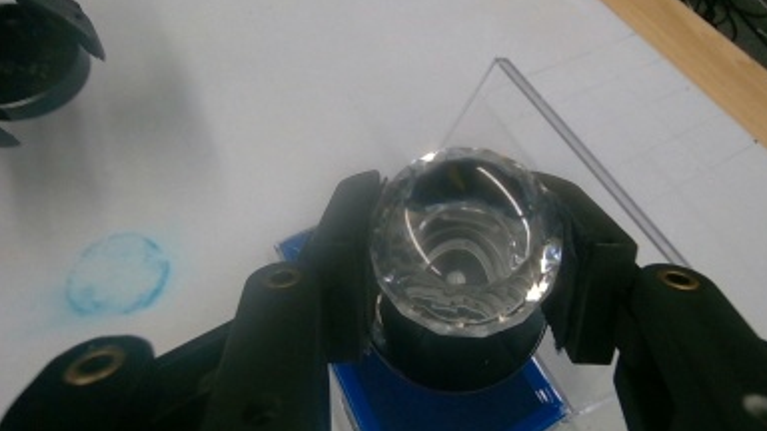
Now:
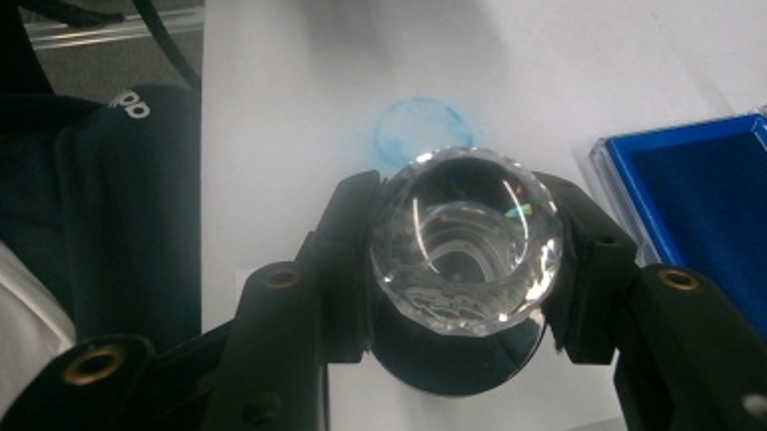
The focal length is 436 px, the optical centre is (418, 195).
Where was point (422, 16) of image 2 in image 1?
[131, 141]
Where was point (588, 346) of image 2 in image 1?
on the gripper
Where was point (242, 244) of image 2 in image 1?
out of view
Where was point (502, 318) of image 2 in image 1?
moved
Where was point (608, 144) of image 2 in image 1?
[280, 249]
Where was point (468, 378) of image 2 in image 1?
moved
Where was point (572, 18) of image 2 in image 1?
[281, 116]
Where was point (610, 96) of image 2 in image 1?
[310, 190]
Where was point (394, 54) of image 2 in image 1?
[97, 189]
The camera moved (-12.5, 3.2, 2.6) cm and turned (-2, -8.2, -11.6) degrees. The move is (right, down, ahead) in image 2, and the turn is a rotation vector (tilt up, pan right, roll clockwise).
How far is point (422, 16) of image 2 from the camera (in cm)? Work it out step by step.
Match in image 1: (131, 141)
Lens distortion: small
With the camera's turn undone = (131, 141) rotated by (2, 8.2, 11.6) degrees = (228, 83)
Parallax in x = 228 - 422 = -194 px
Pixels from centre = 228 - 418 = -190 px
Depth = (focal length * move right - pixels from centre * move ahead) / parallax = (436 * (-12.5) - (-190) * 2.6) / (-194) = (-5450 - (-494)) / (-194) = -4956 / (-194) = 25.5 cm
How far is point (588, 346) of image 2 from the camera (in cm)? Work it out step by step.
Match in image 1: it moves with the camera, so can't triangulate
Estimated depth ≈ 7.9 cm
